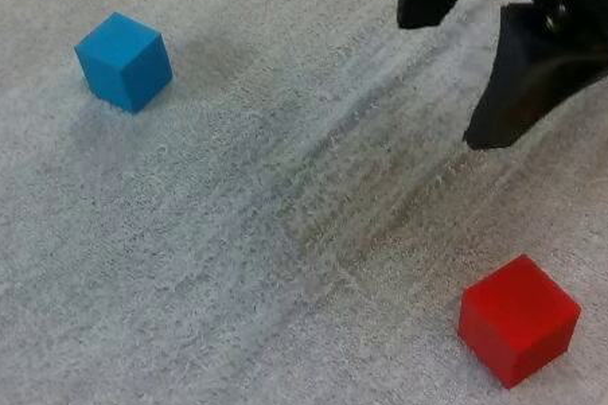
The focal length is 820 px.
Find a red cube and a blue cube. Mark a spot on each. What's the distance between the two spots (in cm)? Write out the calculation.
Red cube: pixel (519, 320), depth ≈ 38.0 cm
Blue cube: pixel (123, 61), depth ≈ 50.6 cm
Offset in the image plane ≈ 25.6 cm
Depth offset = 50.6 - 38.0 = 12.6 cm
Distance = sqrt(offset in the image plane^2 + depth offset^2) = sqrt(25.6^2 + 12.6^2) = 28.5 cm
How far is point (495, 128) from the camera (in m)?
0.314
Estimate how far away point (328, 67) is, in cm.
54.8
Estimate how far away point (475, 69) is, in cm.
53.7
